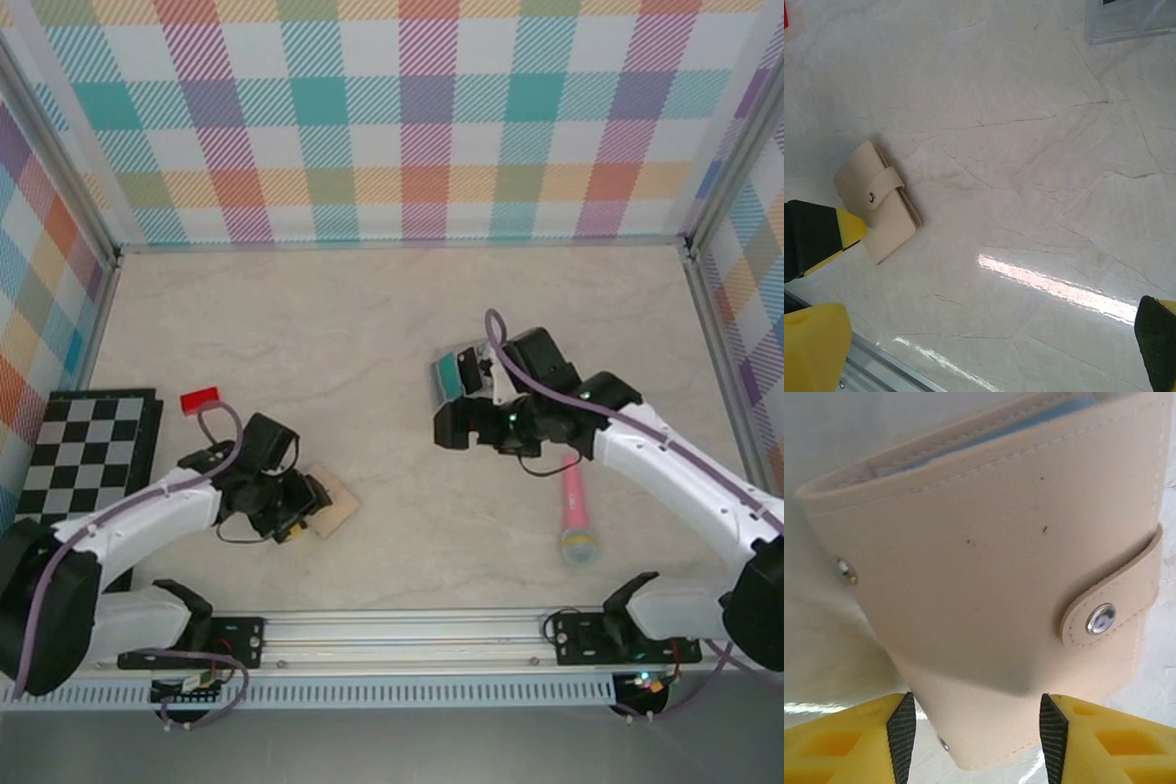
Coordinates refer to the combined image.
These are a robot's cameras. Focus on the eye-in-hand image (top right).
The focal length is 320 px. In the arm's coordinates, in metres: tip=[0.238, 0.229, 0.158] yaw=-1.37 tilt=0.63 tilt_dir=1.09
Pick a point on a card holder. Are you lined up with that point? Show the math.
Card holder: pixel (877, 201)
Where the gripper would land if it went straight down: (1099, 231)
Error right in the image ≈ -0.199 m
Error up in the image ≈ 0.016 m
Image right, in the arm's axes = (cos(yaw), sin(yaw)) = (cos(-1.37), sin(-1.37)) = (0.199, -0.980)
Image up, in the arm's axes = (-sin(yaw), cos(yaw)) = (0.980, 0.199)
Move = error right × image right + error up × image up = -0.199 × (0.199, -0.980) + 0.016 × (0.980, 0.199) = (-0.024, 0.198) m
New position = tip + move = (0.238, 0.229) + (-0.024, 0.198) = (0.214, 0.427) m
Length of the move = √((-0.024)² + 0.198²) = 0.199 m
Lined up (within 0.02 m)? 0.199 ≥ 0.02, so no
